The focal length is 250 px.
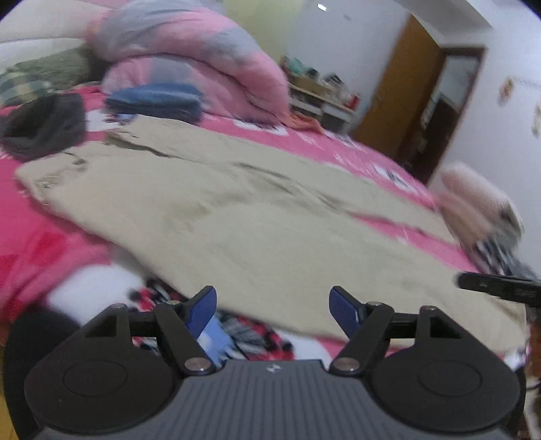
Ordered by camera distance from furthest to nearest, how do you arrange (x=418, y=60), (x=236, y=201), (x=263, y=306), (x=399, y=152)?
1. (x=399, y=152)
2. (x=418, y=60)
3. (x=236, y=201)
4. (x=263, y=306)

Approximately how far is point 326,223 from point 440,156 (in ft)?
7.867

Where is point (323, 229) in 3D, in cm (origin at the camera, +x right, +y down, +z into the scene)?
(7.3, -0.3, 35.2)

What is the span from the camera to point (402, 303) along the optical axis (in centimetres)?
27.8

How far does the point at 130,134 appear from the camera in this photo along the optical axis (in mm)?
403

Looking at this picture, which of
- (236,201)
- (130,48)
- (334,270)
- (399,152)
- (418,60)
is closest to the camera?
(334,270)

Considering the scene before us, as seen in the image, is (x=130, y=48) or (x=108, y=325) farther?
(x=130, y=48)

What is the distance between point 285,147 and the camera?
2.267ft

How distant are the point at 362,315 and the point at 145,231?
0.194 meters

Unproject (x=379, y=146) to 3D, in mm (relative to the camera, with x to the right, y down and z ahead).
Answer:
(1193, -948, 2529)

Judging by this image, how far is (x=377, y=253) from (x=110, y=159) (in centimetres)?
40.4

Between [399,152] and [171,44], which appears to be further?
[399,152]

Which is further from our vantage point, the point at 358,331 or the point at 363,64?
the point at 363,64

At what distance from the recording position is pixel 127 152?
13.28 inches

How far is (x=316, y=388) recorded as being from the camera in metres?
0.053

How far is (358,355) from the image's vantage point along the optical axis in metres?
0.065

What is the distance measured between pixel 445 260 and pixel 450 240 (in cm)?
17.8

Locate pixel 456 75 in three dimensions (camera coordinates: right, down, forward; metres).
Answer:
(2.777, -2.358, 2.498)

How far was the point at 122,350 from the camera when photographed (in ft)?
0.197

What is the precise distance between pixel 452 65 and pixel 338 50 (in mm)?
2042

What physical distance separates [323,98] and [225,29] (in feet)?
5.544

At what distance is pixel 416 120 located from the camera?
2.486m

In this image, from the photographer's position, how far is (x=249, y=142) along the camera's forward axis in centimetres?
59.5
